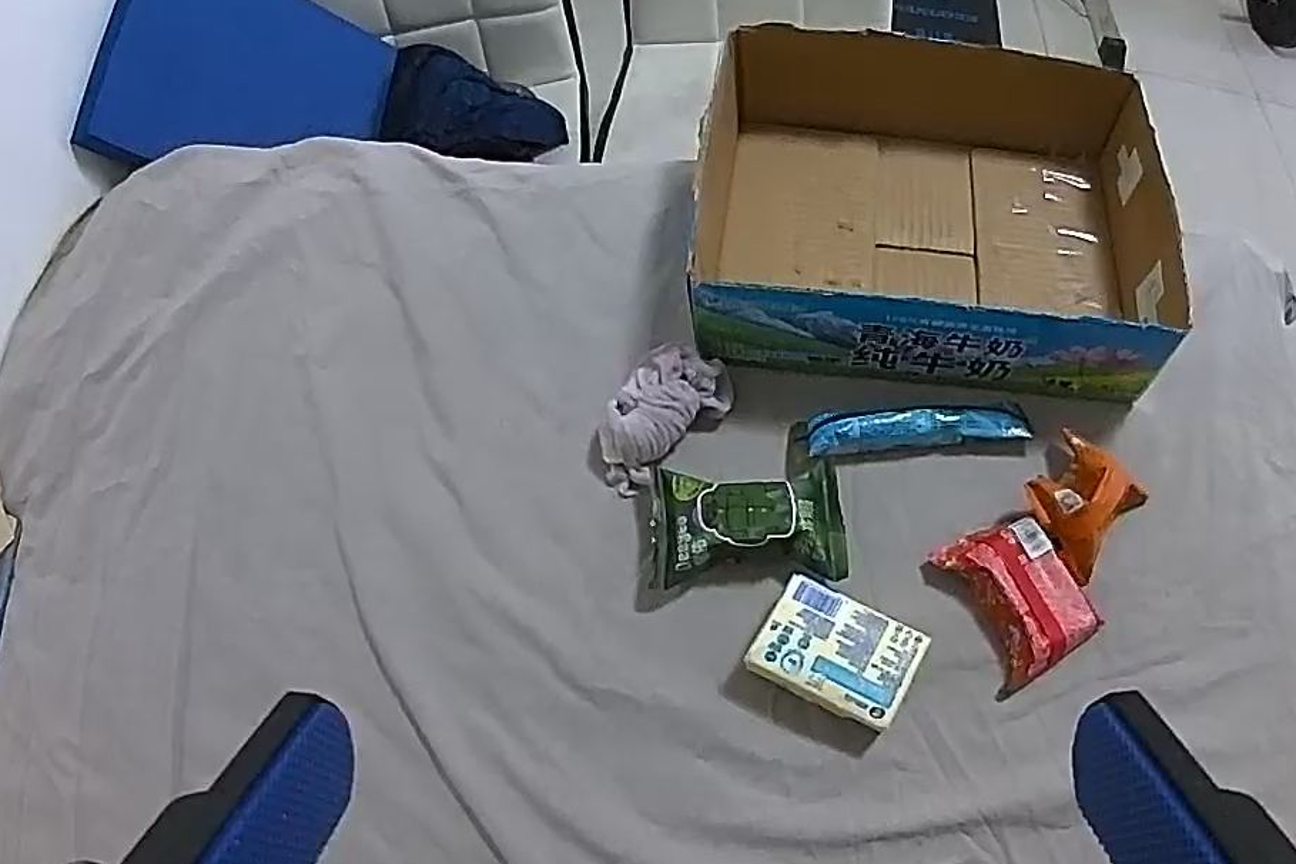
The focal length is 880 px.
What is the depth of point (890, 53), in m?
0.659
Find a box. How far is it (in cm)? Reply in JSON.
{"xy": [906, 207], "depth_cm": 70.3}
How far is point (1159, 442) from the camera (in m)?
0.606
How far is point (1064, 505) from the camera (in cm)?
55.1
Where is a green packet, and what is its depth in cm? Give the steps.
Position in the image: (700, 523)
Edges: (649, 511), (839, 503)
Apparent size = √((839 − 649)² + (511 − 503)²) = 190 px
Actual size ≈ 12.3 cm
Depth = focal length × actual size / apparent size = 880 × 12.3 / 190 = 57.0 cm
